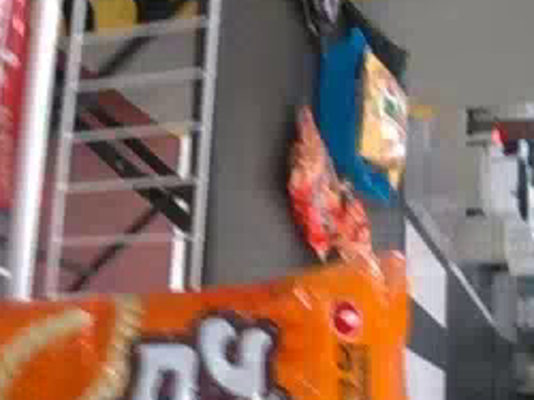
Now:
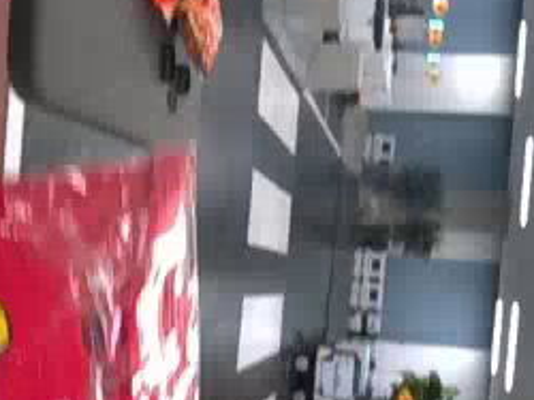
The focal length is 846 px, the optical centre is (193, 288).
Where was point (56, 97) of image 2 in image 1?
hidden
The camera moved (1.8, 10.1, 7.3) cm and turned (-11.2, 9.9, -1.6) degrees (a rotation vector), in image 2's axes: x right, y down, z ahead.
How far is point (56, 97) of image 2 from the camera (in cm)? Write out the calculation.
In image 1: hidden, so can't triangulate
Estimated depth ~ 103.2 cm
